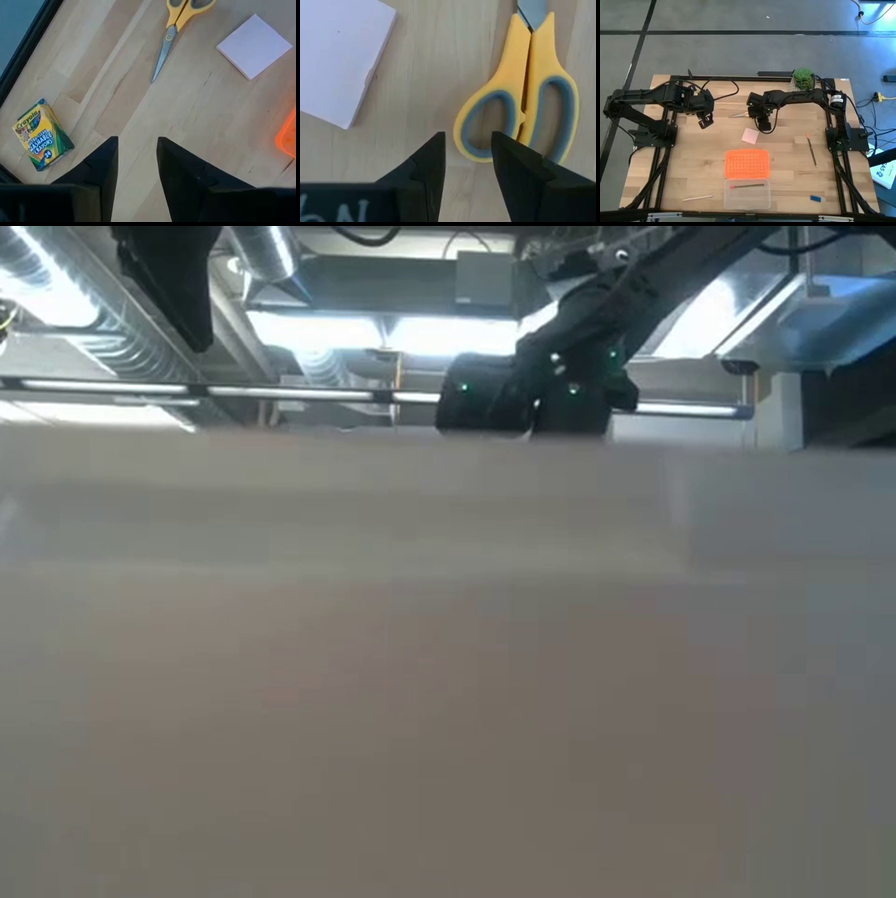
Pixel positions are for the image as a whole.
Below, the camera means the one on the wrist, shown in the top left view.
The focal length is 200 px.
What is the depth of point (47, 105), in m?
0.385
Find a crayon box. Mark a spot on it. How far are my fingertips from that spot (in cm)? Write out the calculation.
Where the fingertips would meet: pixel (138, 148), depth ≈ 11.0 cm
Crayon box: pixel (42, 136), depth ≈ 34.9 cm
Ahead = object depth - fingertip depth = 34.9 - 11.0 = 23.9 cm
Right of the fingertips ≈ -14.6 cm
Down from the fingertips ≈ 2.1 cm
Distance = √(ahead² + right² + down²) = √(23.9² + (-14.6)² + 2.1²) = 28.1 cm
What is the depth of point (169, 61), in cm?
34.3
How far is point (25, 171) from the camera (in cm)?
38.5
